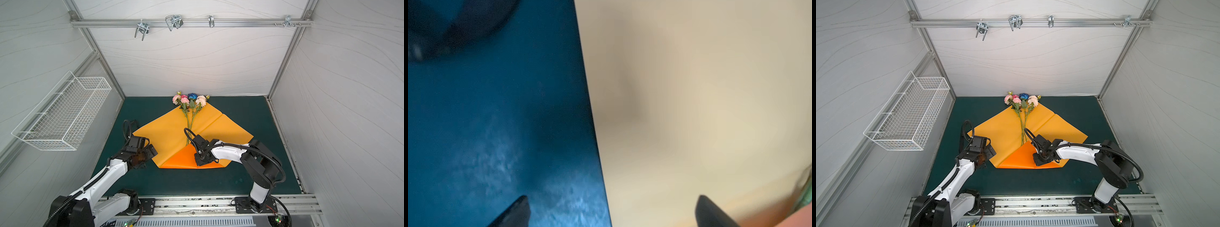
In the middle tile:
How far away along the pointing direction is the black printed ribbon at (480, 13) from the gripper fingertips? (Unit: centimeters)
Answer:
~6 centimeters
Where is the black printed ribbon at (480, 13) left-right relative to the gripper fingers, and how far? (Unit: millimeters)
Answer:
Left by 77 millimeters
